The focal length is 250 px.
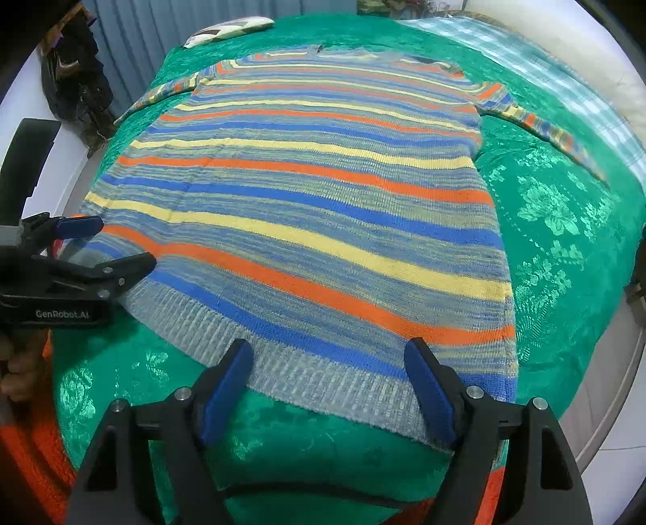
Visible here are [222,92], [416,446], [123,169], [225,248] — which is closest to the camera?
[416,446]

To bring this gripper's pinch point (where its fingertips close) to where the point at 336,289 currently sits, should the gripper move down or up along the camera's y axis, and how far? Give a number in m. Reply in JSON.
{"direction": "up", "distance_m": 0.029}

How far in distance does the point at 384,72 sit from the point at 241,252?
302 mm

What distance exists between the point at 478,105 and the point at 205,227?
1.033ft

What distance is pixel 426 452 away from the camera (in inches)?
2.95

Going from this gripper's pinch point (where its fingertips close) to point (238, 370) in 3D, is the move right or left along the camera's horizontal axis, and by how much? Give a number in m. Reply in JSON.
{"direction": "left", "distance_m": 0.034}

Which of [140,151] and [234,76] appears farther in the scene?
[234,76]

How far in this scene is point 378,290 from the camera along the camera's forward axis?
0.361ft

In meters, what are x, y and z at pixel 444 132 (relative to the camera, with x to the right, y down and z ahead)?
(0.100, -0.116, 0.164)

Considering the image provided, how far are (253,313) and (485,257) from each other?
11.7cm

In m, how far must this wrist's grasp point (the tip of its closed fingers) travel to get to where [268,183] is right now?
0.099

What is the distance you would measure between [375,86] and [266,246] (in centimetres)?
22.8

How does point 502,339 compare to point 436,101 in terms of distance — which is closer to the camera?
point 502,339

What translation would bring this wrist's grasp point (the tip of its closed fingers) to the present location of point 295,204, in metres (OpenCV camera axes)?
(-0.017, -0.074, 0.003)

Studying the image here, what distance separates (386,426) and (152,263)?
144 mm

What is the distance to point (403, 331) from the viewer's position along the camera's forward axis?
0.103m

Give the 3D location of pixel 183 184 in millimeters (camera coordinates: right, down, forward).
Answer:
(-100, -63, 150)

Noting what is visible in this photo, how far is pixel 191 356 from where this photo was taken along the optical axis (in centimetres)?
9.6

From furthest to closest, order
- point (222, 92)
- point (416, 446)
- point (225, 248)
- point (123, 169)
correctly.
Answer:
point (222, 92), point (123, 169), point (225, 248), point (416, 446)

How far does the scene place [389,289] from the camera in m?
0.110

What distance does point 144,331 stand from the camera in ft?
0.328

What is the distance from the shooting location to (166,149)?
0.576 feet

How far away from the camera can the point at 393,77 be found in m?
0.230

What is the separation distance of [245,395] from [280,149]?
153mm

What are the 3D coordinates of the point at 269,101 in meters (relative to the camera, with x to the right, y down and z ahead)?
(-0.054, -0.168, 0.198)

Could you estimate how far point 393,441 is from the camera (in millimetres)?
79

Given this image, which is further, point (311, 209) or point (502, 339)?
point (311, 209)
